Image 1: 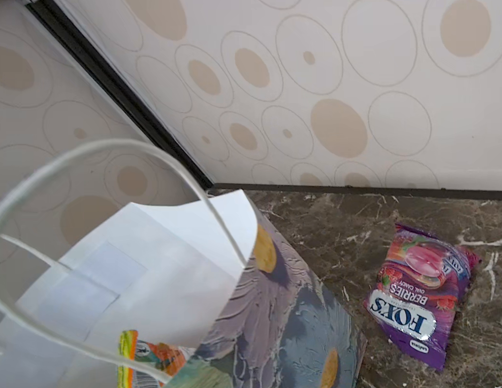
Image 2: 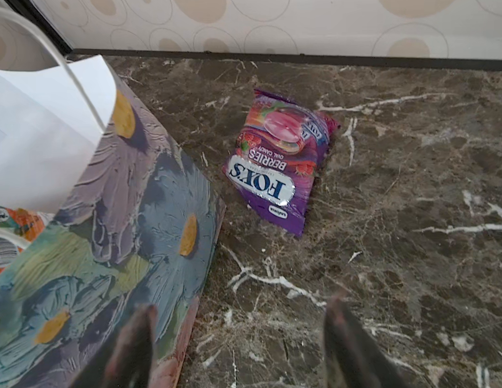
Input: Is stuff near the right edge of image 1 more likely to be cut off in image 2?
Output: no
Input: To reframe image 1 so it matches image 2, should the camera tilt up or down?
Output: down
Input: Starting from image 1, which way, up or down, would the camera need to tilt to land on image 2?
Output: down
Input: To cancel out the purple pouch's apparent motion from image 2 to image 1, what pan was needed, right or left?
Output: right
